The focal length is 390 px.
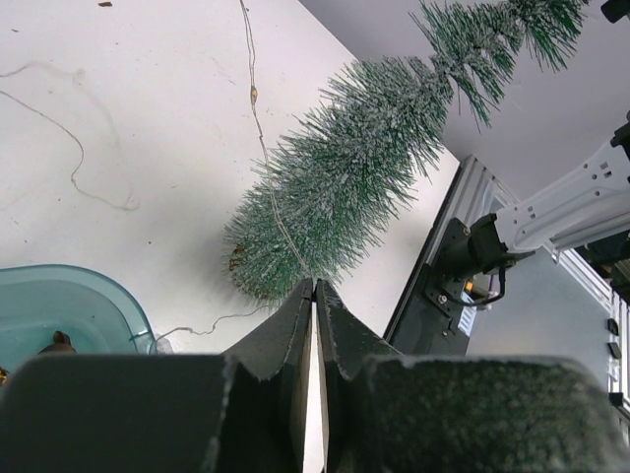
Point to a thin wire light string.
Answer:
[255,94]

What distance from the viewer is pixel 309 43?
2.387 ft

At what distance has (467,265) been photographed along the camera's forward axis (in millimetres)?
638

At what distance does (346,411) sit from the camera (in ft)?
0.14

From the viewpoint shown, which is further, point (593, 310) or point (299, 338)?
point (593, 310)

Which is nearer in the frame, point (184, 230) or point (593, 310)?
point (184, 230)

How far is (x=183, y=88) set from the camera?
1.798 ft

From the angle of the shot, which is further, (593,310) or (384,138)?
(593,310)

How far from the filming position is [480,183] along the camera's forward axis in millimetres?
843

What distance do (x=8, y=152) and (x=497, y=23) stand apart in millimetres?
472

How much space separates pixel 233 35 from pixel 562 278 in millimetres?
853

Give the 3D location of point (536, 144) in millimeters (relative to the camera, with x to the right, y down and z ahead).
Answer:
(453, -202, 789)

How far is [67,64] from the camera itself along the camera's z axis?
474 millimetres

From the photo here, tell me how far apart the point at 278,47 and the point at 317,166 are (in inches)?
19.26

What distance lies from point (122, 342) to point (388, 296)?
381 millimetres

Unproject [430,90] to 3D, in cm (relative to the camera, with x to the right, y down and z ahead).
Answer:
(7.0, -9.4, 23.7)

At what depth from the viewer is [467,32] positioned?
222 mm

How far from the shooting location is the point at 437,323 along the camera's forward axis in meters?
0.62
